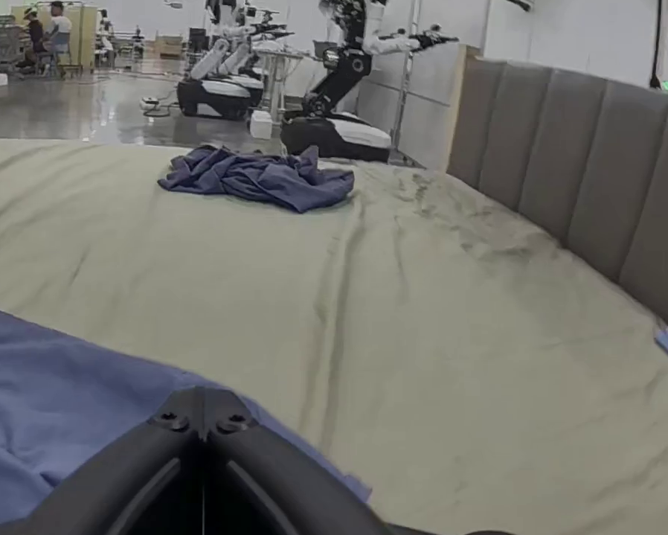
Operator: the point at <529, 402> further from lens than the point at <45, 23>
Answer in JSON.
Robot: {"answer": false}
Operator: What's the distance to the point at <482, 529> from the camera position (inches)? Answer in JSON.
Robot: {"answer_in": 10.1}
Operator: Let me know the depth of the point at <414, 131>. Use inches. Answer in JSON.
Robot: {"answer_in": 131.5}
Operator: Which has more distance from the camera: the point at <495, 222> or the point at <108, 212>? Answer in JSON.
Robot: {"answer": "point at <495, 222>"}
